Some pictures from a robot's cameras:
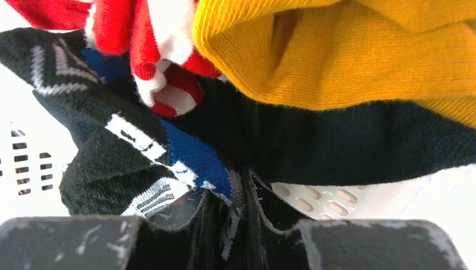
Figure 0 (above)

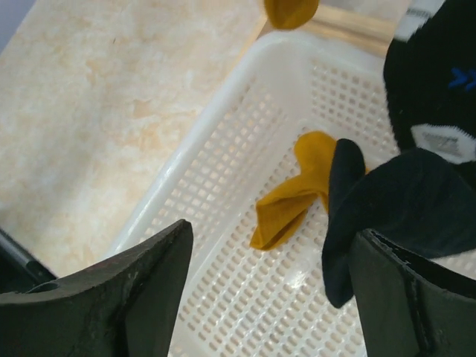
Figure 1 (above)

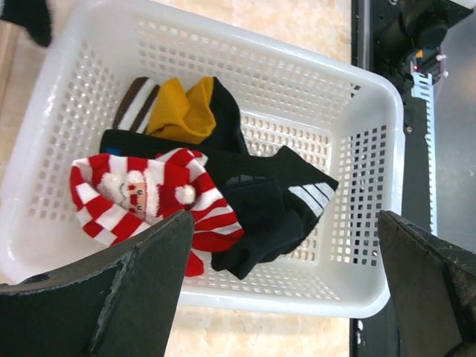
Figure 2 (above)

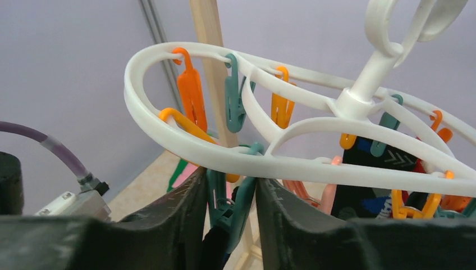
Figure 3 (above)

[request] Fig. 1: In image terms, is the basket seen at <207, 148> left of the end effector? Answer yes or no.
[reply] Yes
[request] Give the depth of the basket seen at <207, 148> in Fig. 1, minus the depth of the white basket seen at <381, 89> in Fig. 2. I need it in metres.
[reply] -0.08 m
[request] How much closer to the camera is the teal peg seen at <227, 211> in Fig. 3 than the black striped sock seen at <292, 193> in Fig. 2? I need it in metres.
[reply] 0.23 m
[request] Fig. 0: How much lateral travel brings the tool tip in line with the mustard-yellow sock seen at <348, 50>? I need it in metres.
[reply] Right: 0.04 m
